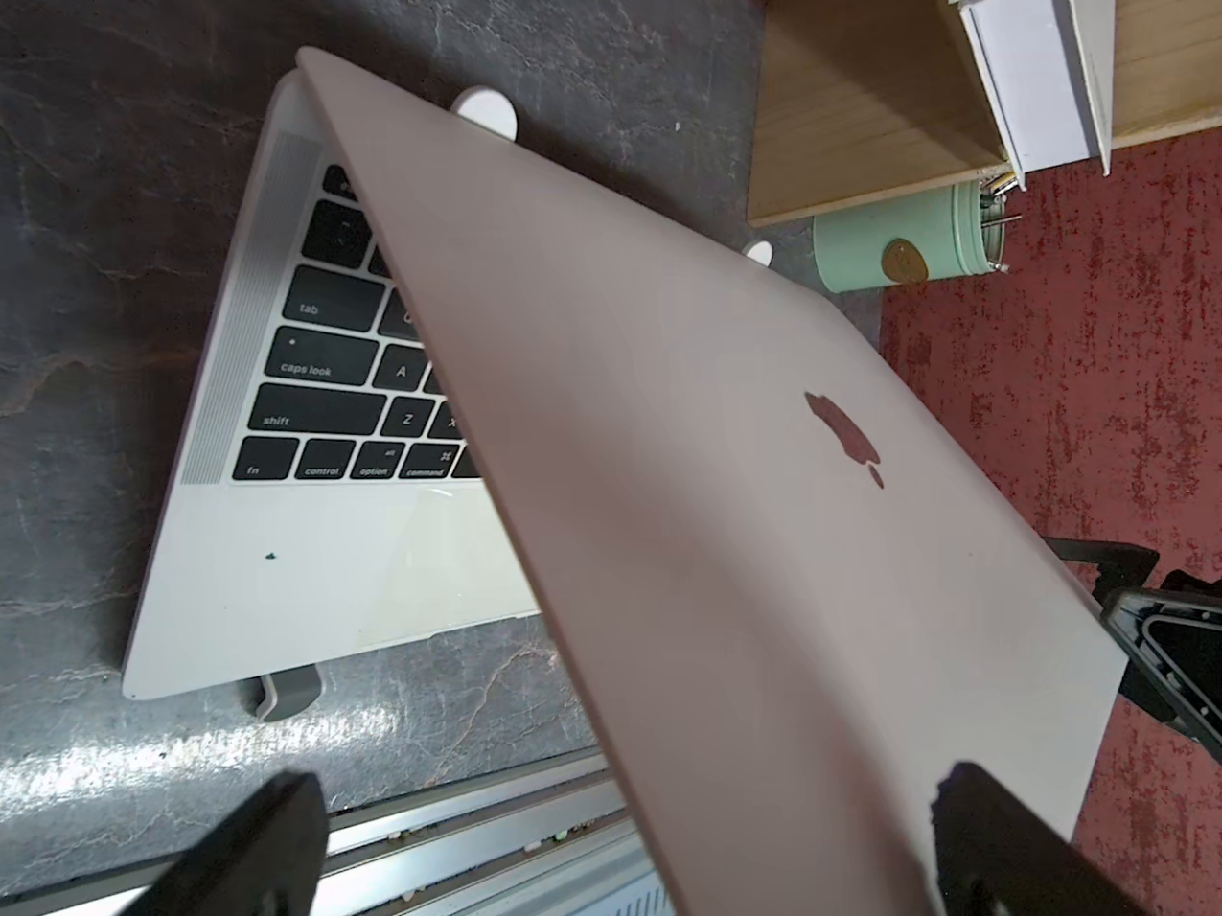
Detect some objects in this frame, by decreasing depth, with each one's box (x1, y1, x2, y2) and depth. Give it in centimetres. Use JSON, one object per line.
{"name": "green cup", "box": [813, 181, 1005, 292], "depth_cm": 59.8}
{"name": "white round object", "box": [451, 86, 519, 142], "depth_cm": 19.4}

